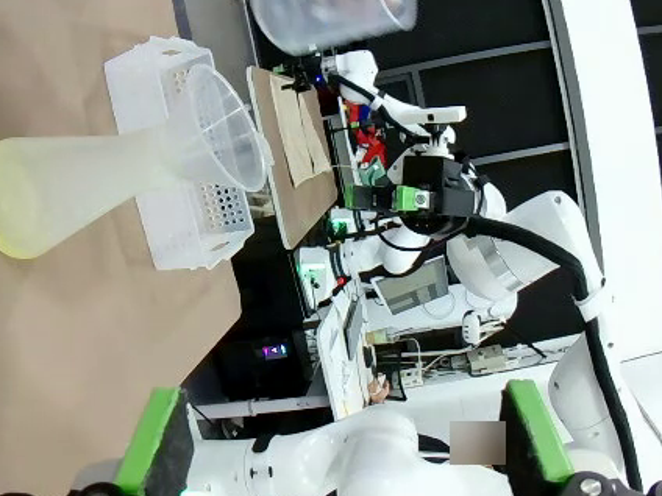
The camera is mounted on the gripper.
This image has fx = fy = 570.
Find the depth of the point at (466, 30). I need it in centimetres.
432.2 cm

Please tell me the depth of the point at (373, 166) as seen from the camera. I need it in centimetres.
403.0 cm

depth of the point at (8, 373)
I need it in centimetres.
39.7 cm

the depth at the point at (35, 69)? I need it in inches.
19.3 in

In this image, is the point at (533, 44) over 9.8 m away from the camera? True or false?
false

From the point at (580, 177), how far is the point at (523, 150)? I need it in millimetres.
518 mm

